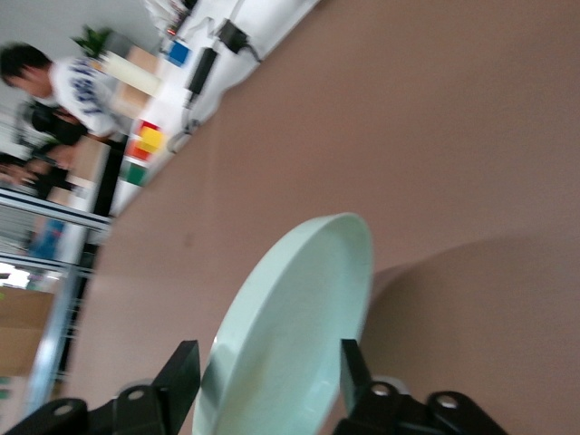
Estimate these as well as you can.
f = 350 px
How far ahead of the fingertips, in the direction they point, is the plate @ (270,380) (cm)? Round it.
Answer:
about 3 cm
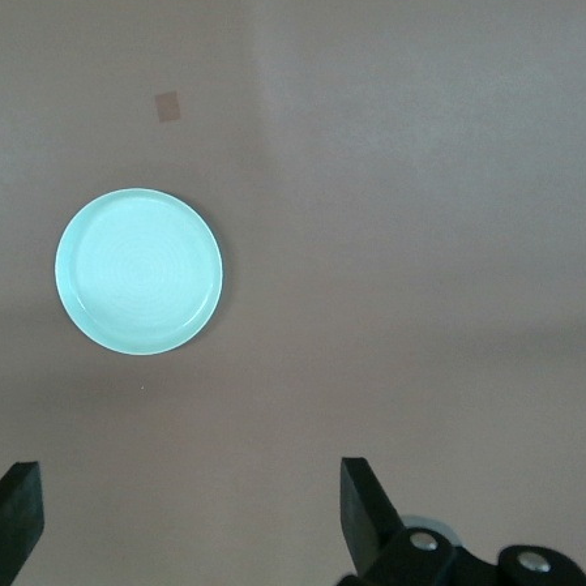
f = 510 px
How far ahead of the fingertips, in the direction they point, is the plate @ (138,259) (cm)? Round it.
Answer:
about 41 cm
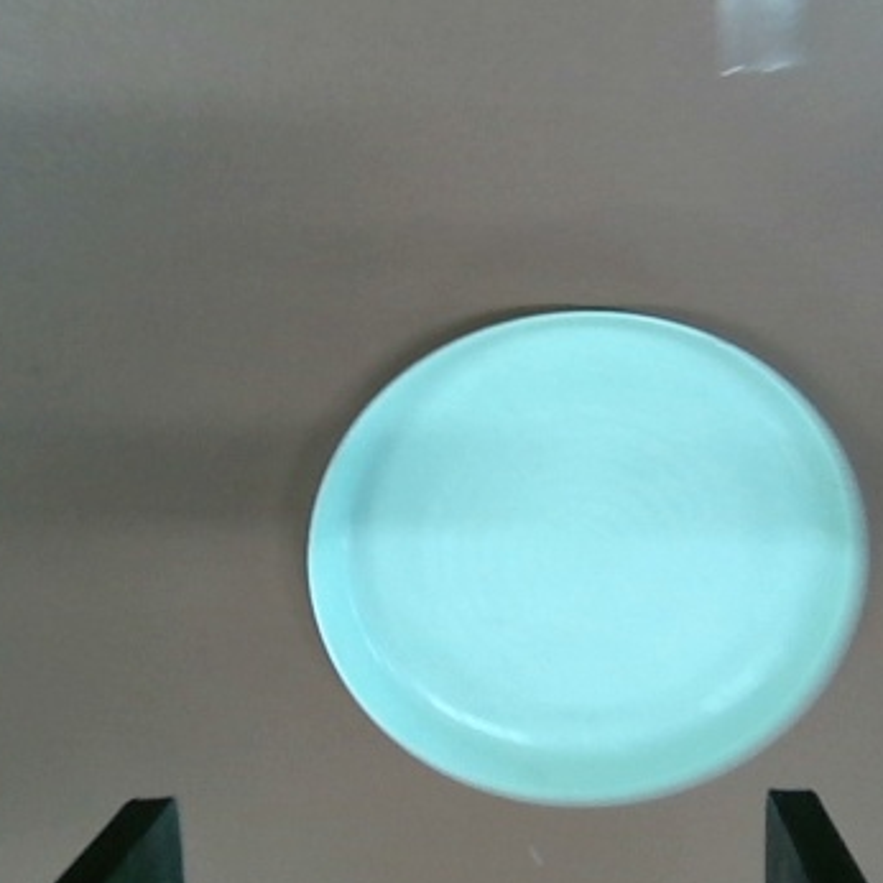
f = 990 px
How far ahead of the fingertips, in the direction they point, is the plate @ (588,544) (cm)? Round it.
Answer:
about 18 cm
